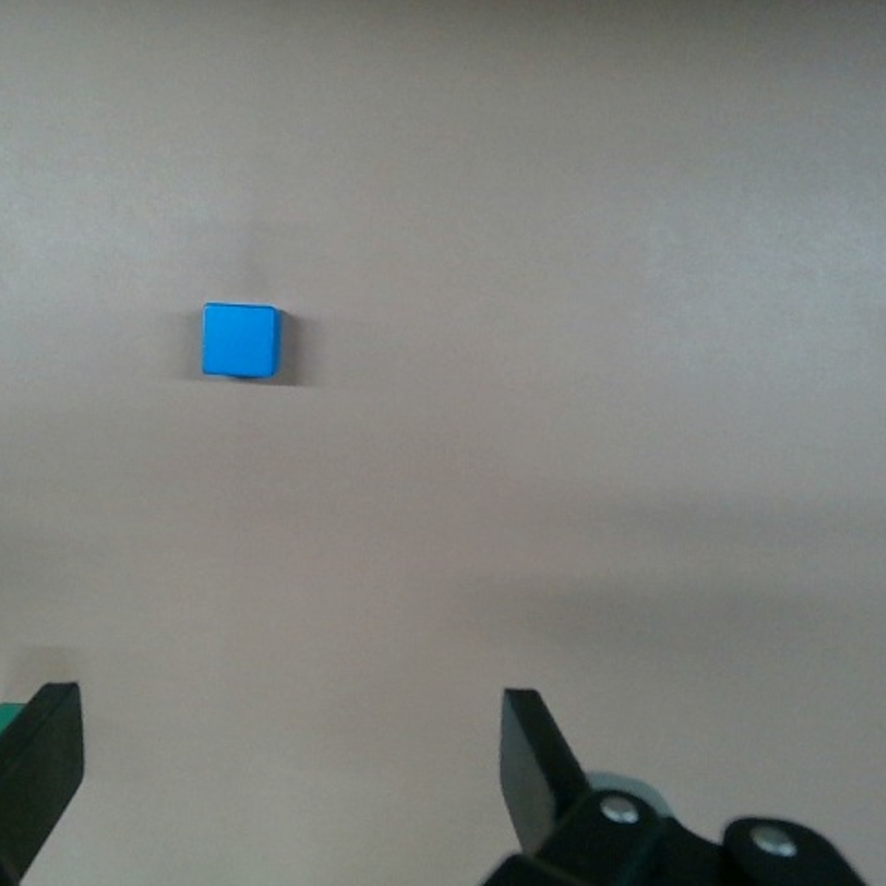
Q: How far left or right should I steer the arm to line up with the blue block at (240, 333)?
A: 5.8 centimetres to the left
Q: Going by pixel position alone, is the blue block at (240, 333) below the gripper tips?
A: no
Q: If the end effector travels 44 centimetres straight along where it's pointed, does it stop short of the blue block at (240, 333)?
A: no
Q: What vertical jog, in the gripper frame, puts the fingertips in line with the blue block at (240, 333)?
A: 9.8 centimetres up
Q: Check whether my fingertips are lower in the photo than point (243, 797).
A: no
